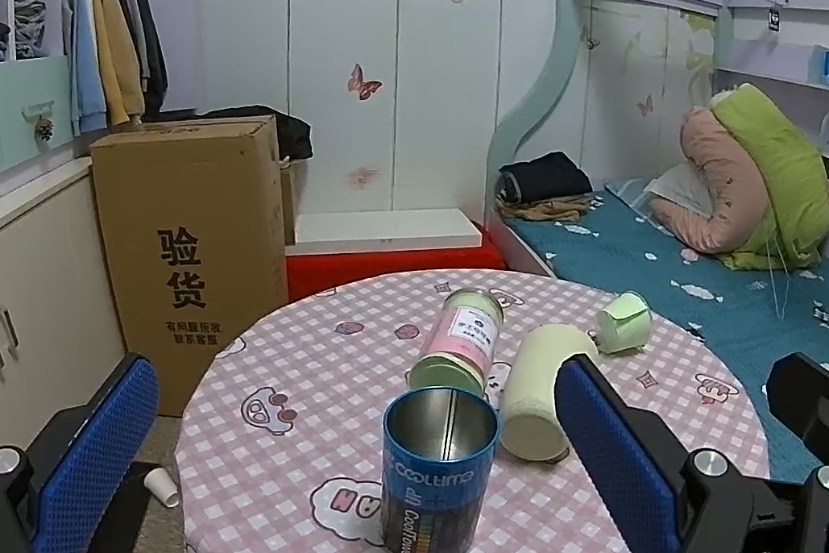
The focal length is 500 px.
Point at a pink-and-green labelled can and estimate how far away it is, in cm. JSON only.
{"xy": [456, 345], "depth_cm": 41.3}
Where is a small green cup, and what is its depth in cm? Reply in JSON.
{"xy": [623, 321], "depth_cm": 46.1}
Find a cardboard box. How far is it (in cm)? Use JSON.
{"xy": [192, 253], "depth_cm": 120.3}
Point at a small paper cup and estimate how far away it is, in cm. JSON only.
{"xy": [165, 485], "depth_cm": 108.9}
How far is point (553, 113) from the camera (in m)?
1.855
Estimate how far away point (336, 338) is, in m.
0.550
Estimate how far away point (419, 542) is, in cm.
25.6
